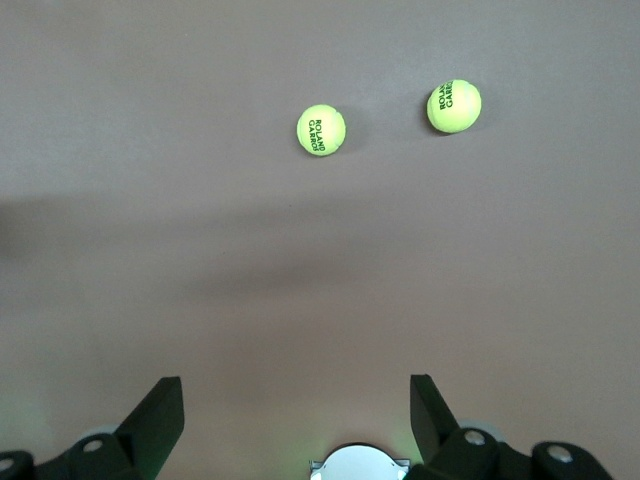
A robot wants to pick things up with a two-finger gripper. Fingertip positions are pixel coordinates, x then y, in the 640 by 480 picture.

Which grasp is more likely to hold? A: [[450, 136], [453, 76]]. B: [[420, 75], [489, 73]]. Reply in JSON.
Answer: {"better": "A", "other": "slips"}

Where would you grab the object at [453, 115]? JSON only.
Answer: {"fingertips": [[444, 74], [460, 138]]}

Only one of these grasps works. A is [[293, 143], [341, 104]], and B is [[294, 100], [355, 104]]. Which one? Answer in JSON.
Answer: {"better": "A", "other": "slips"}

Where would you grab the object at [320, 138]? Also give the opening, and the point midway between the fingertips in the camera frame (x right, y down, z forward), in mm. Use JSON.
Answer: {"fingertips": [[314, 161], [328, 98]], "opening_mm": 88, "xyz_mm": [-1, -155, 540]}

